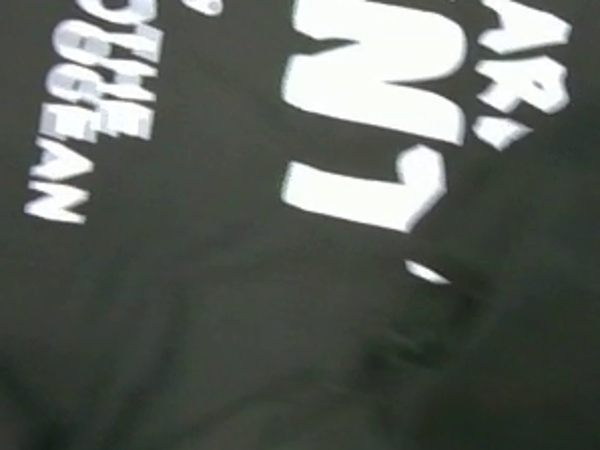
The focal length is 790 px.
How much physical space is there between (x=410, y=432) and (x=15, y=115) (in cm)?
13.6

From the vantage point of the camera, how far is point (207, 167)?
0.703ft

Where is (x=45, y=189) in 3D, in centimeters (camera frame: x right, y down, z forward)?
(-6.9, -1.0, 22.6)

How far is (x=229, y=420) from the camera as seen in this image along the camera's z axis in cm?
21.8

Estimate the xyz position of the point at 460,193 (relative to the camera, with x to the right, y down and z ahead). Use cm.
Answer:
(4.1, -0.8, 19.8)

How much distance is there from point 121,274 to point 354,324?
0.07 metres

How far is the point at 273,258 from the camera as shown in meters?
0.21

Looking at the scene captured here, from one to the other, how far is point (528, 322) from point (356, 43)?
3.28 inches

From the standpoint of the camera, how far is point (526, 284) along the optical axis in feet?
0.64

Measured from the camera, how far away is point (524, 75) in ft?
0.63

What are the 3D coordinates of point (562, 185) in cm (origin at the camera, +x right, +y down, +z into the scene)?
(6.6, -1.0, 19.2)

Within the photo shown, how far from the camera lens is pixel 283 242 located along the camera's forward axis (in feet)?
0.69

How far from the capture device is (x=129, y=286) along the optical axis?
222 mm

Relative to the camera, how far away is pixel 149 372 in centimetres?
22.2

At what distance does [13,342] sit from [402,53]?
13.3 centimetres

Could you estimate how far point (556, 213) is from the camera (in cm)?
19.3

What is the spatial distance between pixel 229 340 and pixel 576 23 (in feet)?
0.40

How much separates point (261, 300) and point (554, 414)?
0.08m
